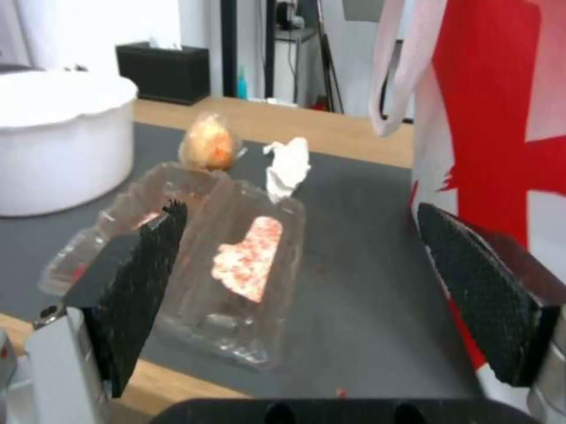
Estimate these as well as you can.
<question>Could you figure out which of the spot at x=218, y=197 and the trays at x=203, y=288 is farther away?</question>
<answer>spot at x=218, y=197</answer>
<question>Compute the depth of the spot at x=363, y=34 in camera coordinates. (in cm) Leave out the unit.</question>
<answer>255.2</answer>
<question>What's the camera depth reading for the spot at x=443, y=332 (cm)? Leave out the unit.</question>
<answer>26.0</answer>
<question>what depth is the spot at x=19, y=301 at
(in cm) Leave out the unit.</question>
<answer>26.0</answer>
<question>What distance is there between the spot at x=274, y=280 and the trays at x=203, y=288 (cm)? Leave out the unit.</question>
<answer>7.1</answer>
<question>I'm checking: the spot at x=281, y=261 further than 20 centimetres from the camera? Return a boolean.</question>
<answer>True</answer>
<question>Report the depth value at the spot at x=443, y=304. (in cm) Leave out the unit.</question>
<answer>28.5</answer>
